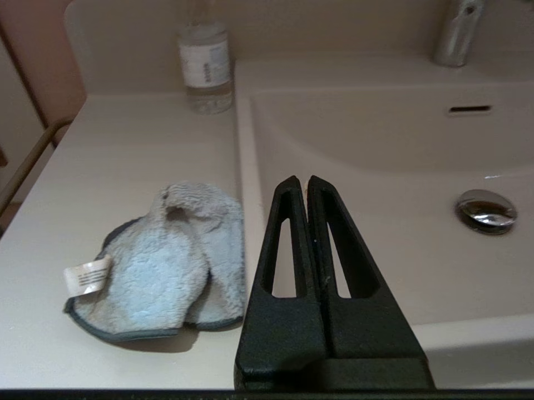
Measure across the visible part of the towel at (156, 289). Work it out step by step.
Physical span ≈ 8.8 cm
Opposite edges: (148, 213), (161, 336)
Span in the image = √((161 - 148)² + (336 - 213)²) = 124 px
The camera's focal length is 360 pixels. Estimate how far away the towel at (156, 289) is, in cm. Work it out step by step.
Distance from the camera = focal length · physical span / span in the image = 360 · 8.8 / 124 = 25.5 cm
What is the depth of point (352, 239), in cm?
10.2
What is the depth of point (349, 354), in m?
0.071
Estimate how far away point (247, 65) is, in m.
0.478
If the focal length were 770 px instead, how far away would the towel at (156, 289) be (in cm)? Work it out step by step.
Distance from the camera = focal length · physical span / span in the image = 770 · 8.8 / 124 = 54.6 cm
